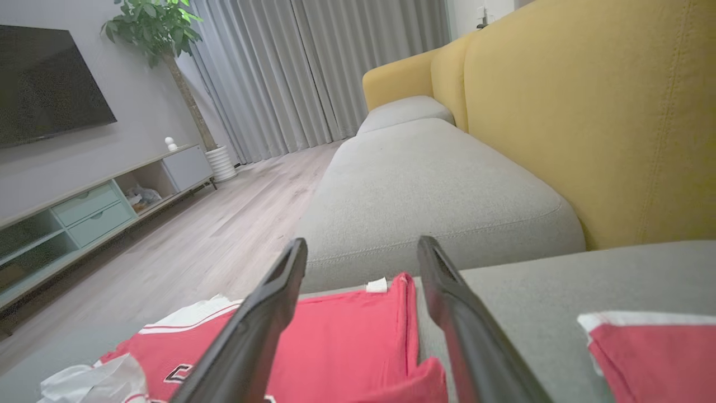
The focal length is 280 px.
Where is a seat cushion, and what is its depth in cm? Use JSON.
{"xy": [416, 181], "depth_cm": 61.8}
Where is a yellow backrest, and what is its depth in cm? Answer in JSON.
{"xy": [590, 70], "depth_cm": 40.1}
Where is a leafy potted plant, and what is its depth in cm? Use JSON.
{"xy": [152, 23], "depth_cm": 238.2}
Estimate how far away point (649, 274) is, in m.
0.26
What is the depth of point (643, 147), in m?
0.34
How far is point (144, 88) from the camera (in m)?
2.61
